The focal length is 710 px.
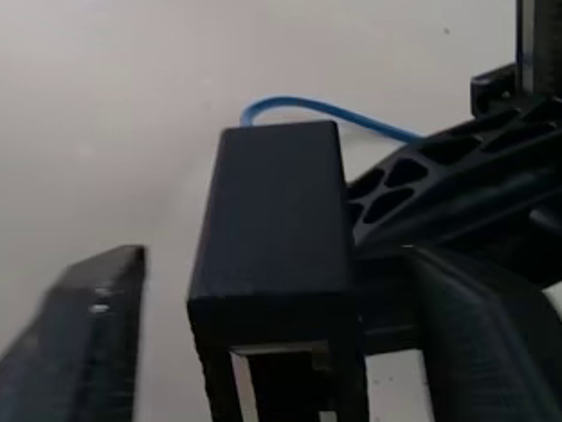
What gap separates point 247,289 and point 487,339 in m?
0.029

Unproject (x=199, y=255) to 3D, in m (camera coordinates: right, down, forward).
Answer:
(-0.012, 0.006, 0.099)

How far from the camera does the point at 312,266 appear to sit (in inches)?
3.71

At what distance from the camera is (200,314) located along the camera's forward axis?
90mm

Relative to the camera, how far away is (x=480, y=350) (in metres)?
0.079

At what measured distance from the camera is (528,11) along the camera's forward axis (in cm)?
16.3

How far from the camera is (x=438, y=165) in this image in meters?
0.144

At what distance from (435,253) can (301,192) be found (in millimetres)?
22

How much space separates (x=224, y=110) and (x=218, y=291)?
238 millimetres

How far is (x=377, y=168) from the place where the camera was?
0.488 ft

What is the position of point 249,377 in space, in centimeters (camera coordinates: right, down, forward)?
(-0.4, 2.2, 9.4)

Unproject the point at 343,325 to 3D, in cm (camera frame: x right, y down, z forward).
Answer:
(0.8, 1.5, 9.1)

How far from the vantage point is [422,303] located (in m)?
0.102

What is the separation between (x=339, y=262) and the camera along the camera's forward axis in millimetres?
95

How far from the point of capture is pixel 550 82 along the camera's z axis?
0.537ft
